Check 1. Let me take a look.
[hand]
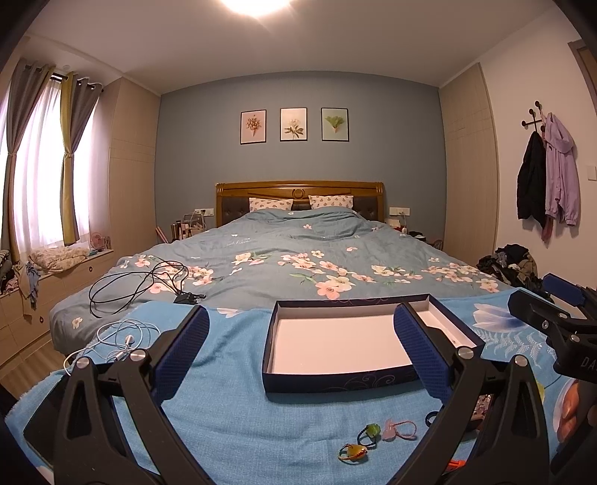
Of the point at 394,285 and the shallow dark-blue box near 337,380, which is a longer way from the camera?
The point at 394,285.

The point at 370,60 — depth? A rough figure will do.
~1.8 m.

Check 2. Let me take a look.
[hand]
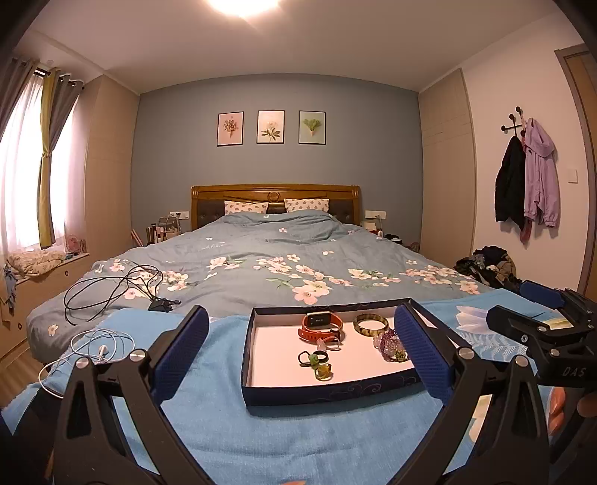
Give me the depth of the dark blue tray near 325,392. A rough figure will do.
~0.2 m.

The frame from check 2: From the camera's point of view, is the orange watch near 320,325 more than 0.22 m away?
Yes.

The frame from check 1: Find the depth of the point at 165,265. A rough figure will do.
~0.9 m.

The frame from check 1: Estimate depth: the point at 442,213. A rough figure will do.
~2.4 m.

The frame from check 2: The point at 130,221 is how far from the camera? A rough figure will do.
~2.3 m.

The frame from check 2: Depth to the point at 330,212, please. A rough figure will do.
~2.3 m.

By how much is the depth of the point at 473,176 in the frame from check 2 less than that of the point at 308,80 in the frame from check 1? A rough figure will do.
0.6 m.

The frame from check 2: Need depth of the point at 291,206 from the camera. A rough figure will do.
~2.2 m.

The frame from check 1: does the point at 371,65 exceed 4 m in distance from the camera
No.

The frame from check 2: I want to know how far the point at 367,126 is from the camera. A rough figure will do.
~2.3 m.

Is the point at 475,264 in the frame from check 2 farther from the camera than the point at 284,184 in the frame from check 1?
No.

